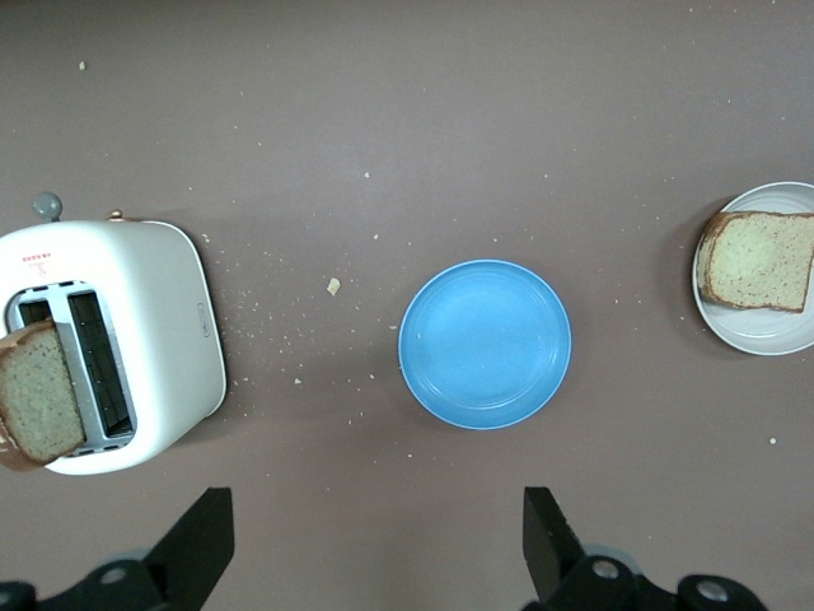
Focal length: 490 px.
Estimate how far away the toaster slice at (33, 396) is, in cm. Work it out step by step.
Physical size ~ 10.6 cm
Edge pixels: (15, 331), (51, 461)
Size in pixels = sqrt((51 - 15)**2 + (461 - 331)**2) = 135 px
Depth = focal length * physical size / size in pixels = 490 * 10.6 / 135 = 38.5 cm
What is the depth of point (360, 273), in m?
0.571
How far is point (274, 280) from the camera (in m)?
0.570
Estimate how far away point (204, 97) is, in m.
0.541
